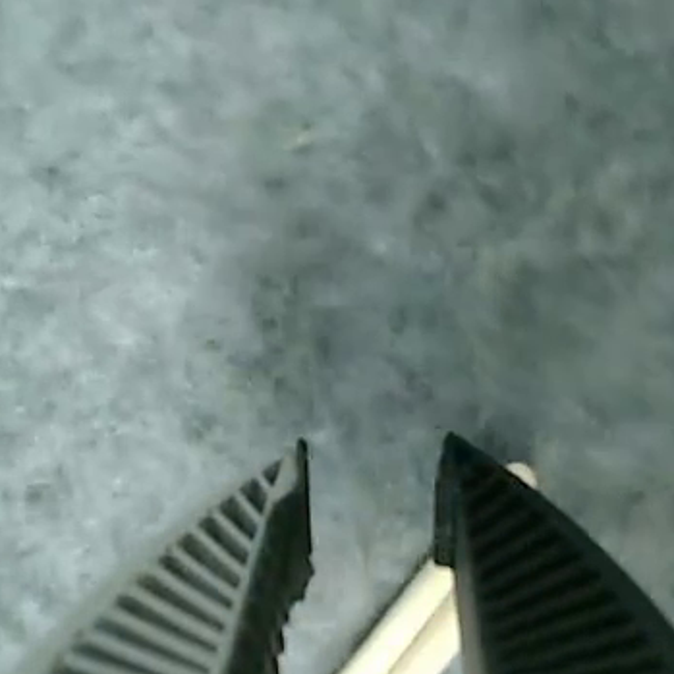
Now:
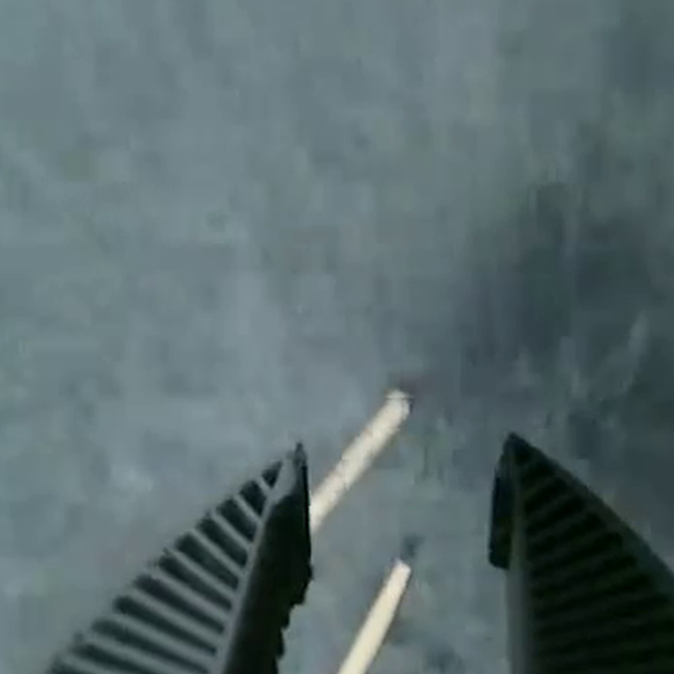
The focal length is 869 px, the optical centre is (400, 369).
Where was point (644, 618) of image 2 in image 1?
on the gripper
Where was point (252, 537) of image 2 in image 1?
on the gripper
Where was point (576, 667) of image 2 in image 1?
on the gripper
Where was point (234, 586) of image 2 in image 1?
on the gripper
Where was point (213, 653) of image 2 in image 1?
on the gripper
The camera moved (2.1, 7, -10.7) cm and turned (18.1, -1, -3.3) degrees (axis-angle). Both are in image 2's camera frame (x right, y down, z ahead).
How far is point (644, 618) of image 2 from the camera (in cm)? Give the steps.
Match in image 1: it moves with the camera, so can't triangulate
Depth ≈ 9.2 cm
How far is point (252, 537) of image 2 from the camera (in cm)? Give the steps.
Match in image 1: it moves with the camera, so can't triangulate
Depth ≈ 10.7 cm
